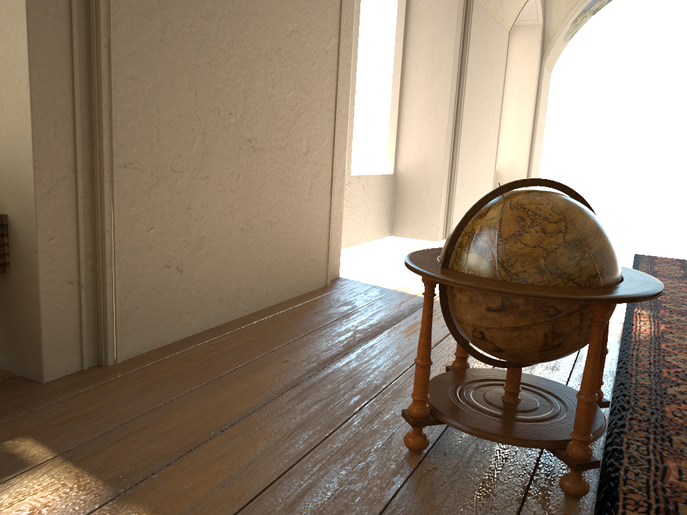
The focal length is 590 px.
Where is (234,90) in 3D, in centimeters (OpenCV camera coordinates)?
(-88, -145, 482)

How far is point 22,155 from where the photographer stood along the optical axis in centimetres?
346

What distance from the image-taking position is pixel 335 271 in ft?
23.4

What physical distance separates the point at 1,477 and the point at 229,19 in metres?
3.55

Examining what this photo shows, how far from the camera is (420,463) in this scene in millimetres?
2998

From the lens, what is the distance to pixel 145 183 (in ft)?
13.4

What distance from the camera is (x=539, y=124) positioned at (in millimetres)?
17728

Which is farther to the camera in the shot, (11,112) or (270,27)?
(270,27)

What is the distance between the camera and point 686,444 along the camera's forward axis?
10.9 ft

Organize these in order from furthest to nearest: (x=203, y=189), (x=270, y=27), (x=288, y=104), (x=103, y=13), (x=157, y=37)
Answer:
(x=288, y=104) > (x=270, y=27) > (x=203, y=189) > (x=157, y=37) > (x=103, y=13)

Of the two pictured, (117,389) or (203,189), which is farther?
(203,189)

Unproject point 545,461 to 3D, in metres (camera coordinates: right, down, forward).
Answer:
(1.05, 1.00, 3.09)

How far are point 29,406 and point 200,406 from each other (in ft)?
3.12

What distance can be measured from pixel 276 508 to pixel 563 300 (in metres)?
1.51

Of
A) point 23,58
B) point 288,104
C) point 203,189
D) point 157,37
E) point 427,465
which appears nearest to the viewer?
point 427,465

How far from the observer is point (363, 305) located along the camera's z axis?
5986mm

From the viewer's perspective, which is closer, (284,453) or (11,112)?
(284,453)

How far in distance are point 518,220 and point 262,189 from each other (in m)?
3.06

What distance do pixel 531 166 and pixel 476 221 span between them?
15.8 meters

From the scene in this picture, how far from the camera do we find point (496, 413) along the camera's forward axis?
10.1 ft

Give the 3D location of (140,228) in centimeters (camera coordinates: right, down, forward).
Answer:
(-140, -28, 412)

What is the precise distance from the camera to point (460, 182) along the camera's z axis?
36.3 feet

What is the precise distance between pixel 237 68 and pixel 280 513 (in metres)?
3.56
